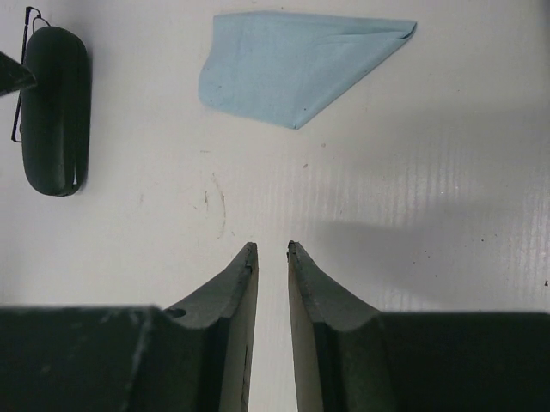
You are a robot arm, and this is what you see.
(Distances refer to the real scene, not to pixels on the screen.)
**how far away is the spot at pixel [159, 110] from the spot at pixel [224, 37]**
around 8.3 cm

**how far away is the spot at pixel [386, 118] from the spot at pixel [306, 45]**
around 6.8 cm

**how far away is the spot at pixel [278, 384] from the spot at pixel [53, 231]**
around 31.7 cm

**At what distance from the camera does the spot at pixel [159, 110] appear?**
around 27.4 cm

